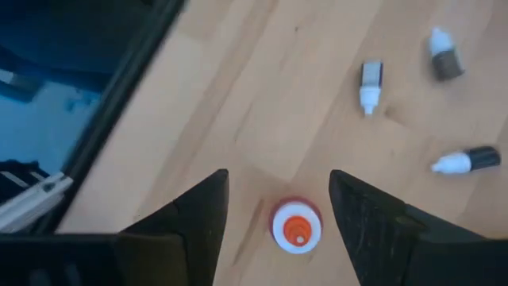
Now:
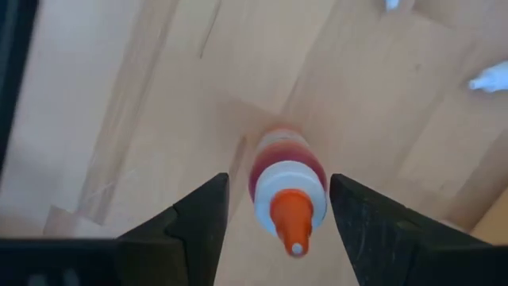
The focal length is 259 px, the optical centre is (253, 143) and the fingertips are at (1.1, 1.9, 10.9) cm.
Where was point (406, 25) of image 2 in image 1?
[380, 125]
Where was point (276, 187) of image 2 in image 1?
[287, 215]
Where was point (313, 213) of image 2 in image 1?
[311, 230]
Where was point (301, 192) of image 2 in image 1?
[304, 218]
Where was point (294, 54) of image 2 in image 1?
[301, 141]
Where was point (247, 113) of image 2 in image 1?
[266, 180]
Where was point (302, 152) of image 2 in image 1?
[305, 199]
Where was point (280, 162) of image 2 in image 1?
[289, 202]
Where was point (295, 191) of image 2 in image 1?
[300, 217]
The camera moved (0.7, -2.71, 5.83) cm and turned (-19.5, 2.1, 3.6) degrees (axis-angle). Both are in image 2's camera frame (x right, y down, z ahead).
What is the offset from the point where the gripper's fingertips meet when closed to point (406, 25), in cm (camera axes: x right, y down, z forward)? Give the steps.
Match in image 1: (380, 125)
Lens distortion: small
With the camera's turn undone = (380, 125) rotated by (19.5, -2.1, -3.6) degrees = (375, 23)
Shift in x = 375 − 406 = -31 px
Pixels from centre = 375 − 253 = 122 px
Depth = (focal length × move right − pixels from centre × move ahead) ÷ shift = (259 × 0.7 − 122 × 5.83) ÷ (-31) = (181.3 − 711.26) ÷ (-31) = -529.96 ÷ (-31) = 17.1 cm
Right of the camera = (x − centre x) × depth ÷ focal length = (406 − 253) × 17.1 ÷ 259 = 10.1 cm
Down from the camera = (y − centre y) × depth ÷ focal length = (25 − 143) × 17.1 ÷ 259 = -7.8 cm
Offset = (right, down, depth) − fingertips = (10.1, -7.8, 17.1) − (1.1, 1.9, 10.9) = (9.0, -9.7, 6.2) cm
If I closed now, would that point be between the fingertips? no
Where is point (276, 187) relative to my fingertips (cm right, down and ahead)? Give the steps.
Match in image 1: (287, 215)
Lens distortion: small
With the camera's turn undone = (287, 215) rotated by (19.5, -2.1, -3.6) degrees = (278, 123)
Shift in y = 123 − 187 = -64 px
Pixels from centre = 123 − 143 = -20 px
Depth = (focal length × move down − pixels from centre × move ahead) ÷ shift = (259 × (-2.71) − (-20) × 5.83) ÷ (-64) = (-701.89 − (-116.6)) ÷ (-64) = -585.29 ÷ (-64) = 9.1 cm
Right of the camera = (x − centre x) × depth ÷ focal length = (276 − 253) × 9.1 ÷ 259 = 0.8 cm
Down from the camera = (y − centre y) × depth ÷ focal length = (187 − 143) × 9.1 ÷ 259 = 1.5 cm
Offset = (right, down, depth) − fingertips = (0.8, 1.5, 9.1) − (1.1, 1.9, 10.9) = (-0.3, -0.4, -1.8) cm
If I closed now, would that point be between the fingertips? yes
